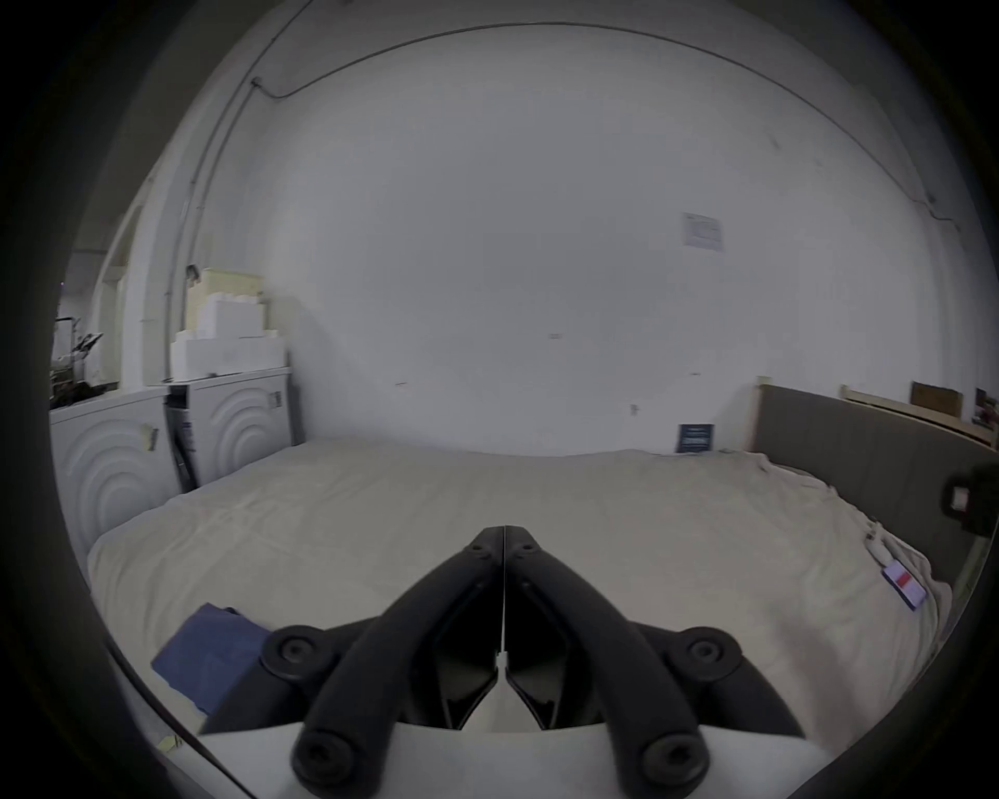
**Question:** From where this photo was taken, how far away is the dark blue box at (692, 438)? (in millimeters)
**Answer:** roughly 1097 mm

